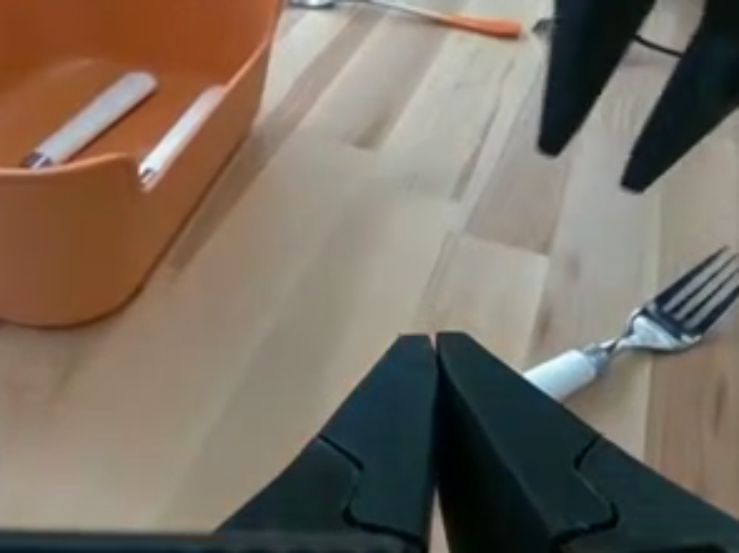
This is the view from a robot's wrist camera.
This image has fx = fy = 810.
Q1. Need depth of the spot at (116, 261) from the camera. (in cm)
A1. 28 centimeters

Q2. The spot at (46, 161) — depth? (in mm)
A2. 350 millimeters

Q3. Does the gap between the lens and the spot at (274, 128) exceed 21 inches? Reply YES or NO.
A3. NO

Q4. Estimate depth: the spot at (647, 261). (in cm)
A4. 34 centimeters

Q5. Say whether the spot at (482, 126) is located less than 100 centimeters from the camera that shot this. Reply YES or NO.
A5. YES

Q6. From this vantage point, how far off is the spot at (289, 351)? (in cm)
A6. 29 centimeters

